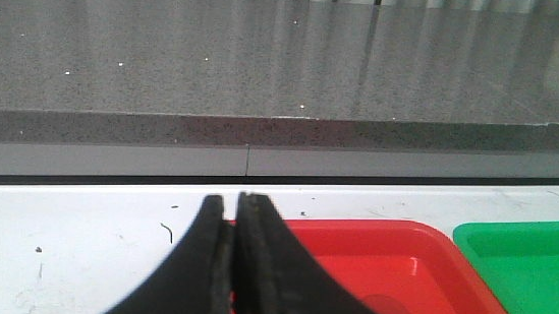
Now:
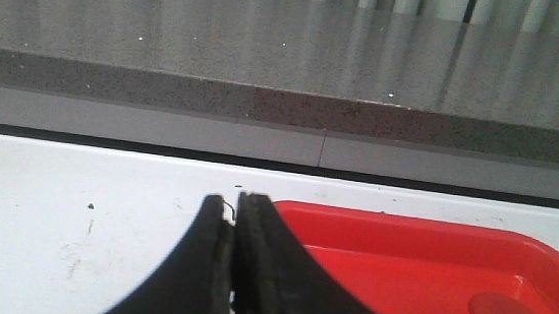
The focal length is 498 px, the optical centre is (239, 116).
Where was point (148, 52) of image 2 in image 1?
[75, 89]
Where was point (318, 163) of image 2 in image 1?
[245, 172]
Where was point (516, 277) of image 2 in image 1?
[412, 259]
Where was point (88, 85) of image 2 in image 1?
[21, 131]
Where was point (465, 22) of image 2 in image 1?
[377, 5]
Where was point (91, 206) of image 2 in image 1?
[38, 250]
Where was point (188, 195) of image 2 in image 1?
[130, 223]
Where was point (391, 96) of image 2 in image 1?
[302, 107]
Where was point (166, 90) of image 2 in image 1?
[97, 128]
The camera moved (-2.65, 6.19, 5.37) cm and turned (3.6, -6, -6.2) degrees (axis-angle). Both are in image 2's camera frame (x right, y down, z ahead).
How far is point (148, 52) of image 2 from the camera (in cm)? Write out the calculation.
Match in image 1: (75, 89)
Lens distortion: small
With the camera's turn undone = (75, 89) rotated by (-3.6, 6, 6.2) degrees = (133, 106)
Parallax in y = 106 - 52 = 54 px
Pixels from centre = 106 - 116 = -10 px
Depth = (focal length · move down - pixels from centre · move ahead) / parallax = (498 · 6.19 - (-10) · 5.37) / 54 = (3082.62 - (-53.7)) / 54 = 3136.32 / 54 = 58.1 cm
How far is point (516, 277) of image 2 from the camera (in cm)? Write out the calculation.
Match in image 1: (412, 259)
Lens distortion: small
With the camera's turn undone = (412, 259) rotated by (-3.6, 6, 6.2) degrees = (458, 323)
Parallax in x = 458 - 516 = -58 px
Pixels from centre = 458 - 239 = 219 px
Depth = (focal length · move right - pixels from centre · move ahead) / parallax = (498 · (-2.65) - 219 · 5.37) / (-58) = (-1319.7 - 1176.03) / (-58) = -2495.73 / (-58) = 43.0 cm
